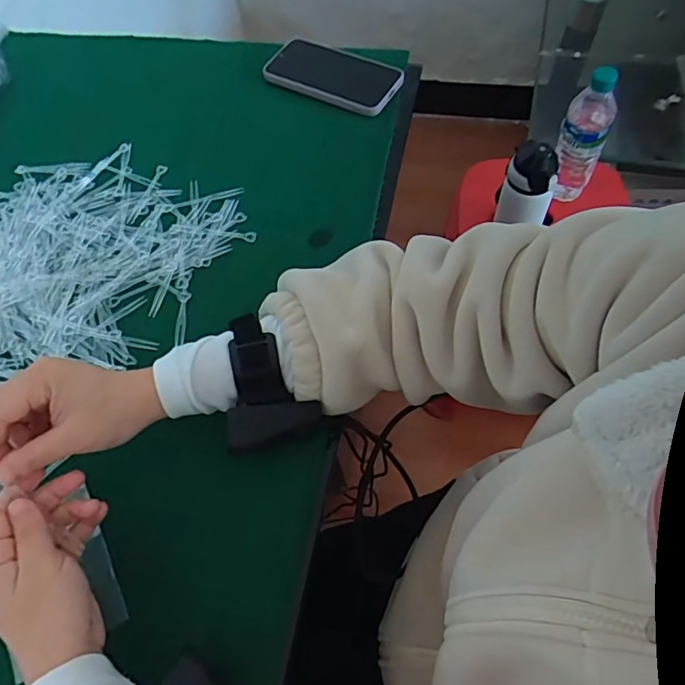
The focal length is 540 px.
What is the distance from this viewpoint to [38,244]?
53.5 centimetres

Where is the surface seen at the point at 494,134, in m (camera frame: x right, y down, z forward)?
(0.446, -0.610, 1.572)

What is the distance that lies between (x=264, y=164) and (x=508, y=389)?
0.435 metres

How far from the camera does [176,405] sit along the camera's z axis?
1.295 ft

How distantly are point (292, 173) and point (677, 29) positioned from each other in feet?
2.971

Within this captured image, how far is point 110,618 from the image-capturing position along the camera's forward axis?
38.7 centimetres

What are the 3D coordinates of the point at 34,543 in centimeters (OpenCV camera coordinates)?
(-19.5, 12.7, 33.9)

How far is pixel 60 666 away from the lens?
311 mm

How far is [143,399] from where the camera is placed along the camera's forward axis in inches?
15.12

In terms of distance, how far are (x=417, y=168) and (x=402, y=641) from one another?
139.3 cm

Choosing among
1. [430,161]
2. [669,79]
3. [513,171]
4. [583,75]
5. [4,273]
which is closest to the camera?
[4,273]

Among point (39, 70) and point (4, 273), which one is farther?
point (39, 70)

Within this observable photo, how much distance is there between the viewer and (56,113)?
2.071ft

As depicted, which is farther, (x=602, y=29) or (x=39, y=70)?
(x=602, y=29)

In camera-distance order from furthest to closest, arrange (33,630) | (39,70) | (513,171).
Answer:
(513,171) > (39,70) > (33,630)

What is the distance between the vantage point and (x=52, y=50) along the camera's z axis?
2.190 ft

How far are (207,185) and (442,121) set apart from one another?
110.9 centimetres

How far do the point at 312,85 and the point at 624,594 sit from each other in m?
0.571

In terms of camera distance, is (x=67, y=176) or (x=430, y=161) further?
(x=430, y=161)

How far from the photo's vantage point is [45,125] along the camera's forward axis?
25.19 inches

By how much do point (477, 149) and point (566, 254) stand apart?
1391 mm

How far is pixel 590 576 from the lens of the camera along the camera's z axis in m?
0.254

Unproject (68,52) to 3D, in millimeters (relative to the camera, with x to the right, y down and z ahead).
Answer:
(-337, -356, 660)
